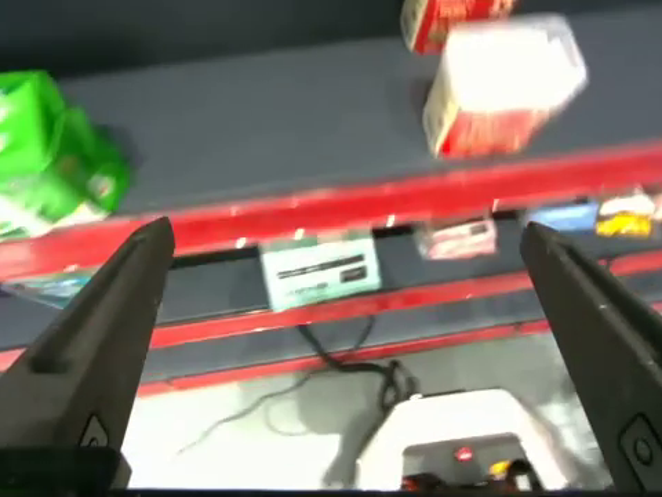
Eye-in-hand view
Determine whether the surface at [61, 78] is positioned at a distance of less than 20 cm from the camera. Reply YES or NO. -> NO
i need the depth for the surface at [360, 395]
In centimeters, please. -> Roughly 117.8 cm.
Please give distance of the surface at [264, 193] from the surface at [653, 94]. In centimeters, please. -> They're about 32.9 cm apart.
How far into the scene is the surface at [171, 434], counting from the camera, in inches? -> 44.4 in or so.
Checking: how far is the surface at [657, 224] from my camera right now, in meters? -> Approximately 0.840 m.
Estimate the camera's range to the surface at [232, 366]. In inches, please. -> Roughly 39.3 in from the viewpoint.
